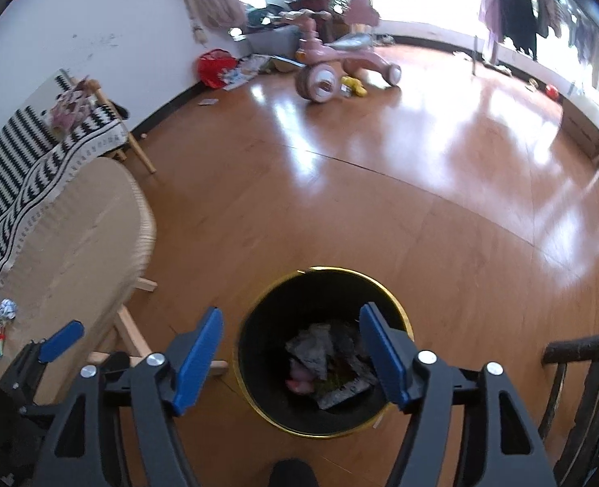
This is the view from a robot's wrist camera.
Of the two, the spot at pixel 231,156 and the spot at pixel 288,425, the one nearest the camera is the spot at pixel 288,425.
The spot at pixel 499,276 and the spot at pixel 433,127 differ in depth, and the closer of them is the spot at pixel 499,276.
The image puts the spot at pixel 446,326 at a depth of 20 in.
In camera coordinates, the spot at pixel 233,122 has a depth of 50 in.
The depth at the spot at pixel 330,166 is 35 in.
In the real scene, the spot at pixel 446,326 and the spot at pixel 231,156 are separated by 41 in, point to point.
